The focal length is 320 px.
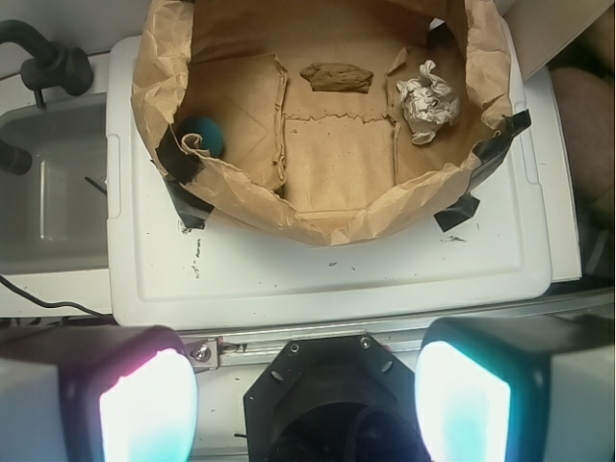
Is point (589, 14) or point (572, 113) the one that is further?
point (572, 113)

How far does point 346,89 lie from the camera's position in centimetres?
30.2

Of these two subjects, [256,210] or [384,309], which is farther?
[384,309]

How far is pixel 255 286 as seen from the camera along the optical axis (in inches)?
11.56

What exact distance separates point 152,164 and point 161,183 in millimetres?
22

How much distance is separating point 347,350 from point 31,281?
32.7 centimetres

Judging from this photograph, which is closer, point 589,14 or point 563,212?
point 589,14

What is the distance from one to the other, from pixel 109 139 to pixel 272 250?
0.201 meters

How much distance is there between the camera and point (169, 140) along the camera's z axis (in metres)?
0.185

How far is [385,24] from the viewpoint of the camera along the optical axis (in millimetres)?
298

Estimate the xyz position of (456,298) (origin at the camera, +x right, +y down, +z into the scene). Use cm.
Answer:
(15.1, 5.8, 28.7)

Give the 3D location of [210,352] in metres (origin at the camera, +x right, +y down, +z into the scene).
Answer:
(-0.075, 0.107, 0.287)

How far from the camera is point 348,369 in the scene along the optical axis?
25.5 cm

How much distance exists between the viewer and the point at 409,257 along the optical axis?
0.291 metres

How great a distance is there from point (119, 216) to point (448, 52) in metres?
0.345

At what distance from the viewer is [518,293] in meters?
0.285

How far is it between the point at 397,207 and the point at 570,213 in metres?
0.236

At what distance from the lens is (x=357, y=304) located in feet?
0.949

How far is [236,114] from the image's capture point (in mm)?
304

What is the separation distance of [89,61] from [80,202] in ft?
0.522

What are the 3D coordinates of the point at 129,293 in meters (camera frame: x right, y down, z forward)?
(-0.155, 0.055, 0.297)
